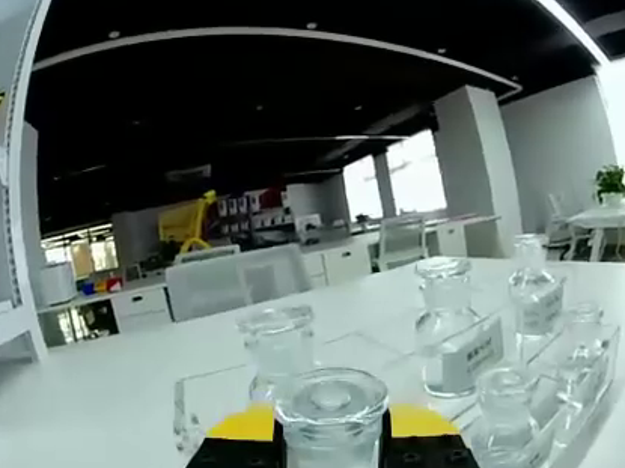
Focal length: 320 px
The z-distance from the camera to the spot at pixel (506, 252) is 11.3 feet.
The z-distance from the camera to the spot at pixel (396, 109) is 15.0 feet.
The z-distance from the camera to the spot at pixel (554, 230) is 7.3 feet.
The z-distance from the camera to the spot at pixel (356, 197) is 18.0 feet.
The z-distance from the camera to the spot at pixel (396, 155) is 17.5 feet.
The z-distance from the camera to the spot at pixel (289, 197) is 18.4 feet.
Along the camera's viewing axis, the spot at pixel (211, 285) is 3.0 feet out.
